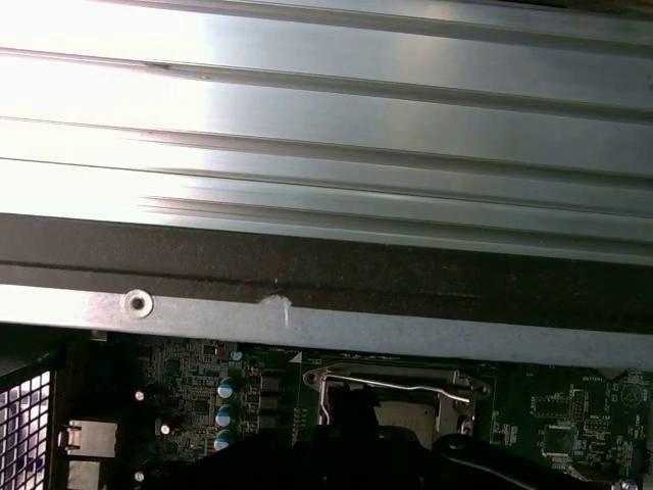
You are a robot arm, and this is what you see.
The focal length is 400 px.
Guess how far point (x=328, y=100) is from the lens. 236 millimeters
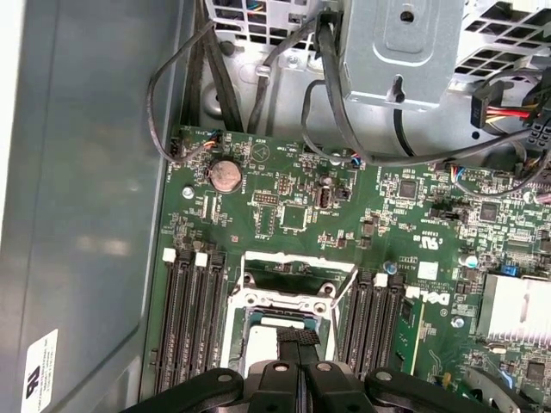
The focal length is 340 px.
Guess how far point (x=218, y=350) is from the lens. 231 millimeters
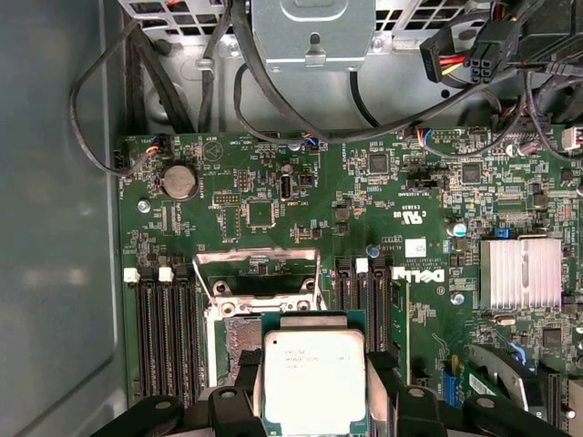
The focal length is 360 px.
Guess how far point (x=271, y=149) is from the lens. 223 millimeters
